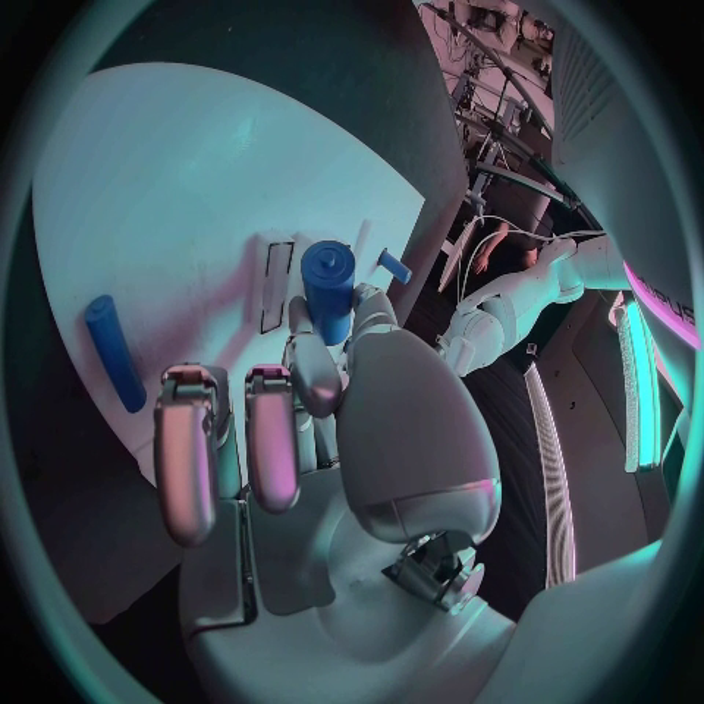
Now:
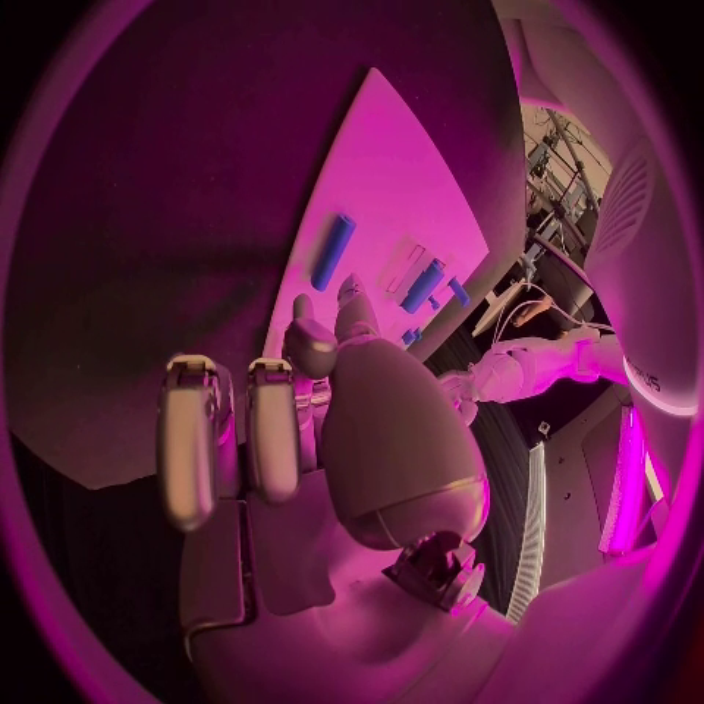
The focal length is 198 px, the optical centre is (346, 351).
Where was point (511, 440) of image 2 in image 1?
[503, 375]
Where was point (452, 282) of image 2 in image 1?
[384, 259]
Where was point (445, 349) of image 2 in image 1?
[415, 315]
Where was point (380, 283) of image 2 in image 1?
[257, 326]
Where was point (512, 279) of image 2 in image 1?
[464, 221]
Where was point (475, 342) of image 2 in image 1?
[444, 296]
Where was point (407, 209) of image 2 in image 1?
[227, 203]
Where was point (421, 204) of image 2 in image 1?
[257, 179]
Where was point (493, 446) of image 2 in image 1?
[487, 389]
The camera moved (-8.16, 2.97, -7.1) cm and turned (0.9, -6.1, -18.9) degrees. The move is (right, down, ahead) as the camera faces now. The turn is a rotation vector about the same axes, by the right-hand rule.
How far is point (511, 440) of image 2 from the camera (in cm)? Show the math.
Match in image 1: (503, 375)
Lens distortion: too large to triangulate
Depth ≈ 189.3 cm
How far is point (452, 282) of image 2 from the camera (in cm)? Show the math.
Match in image 1: (384, 259)
Lens distortion: too large to triangulate
Depth ≈ 30.2 cm
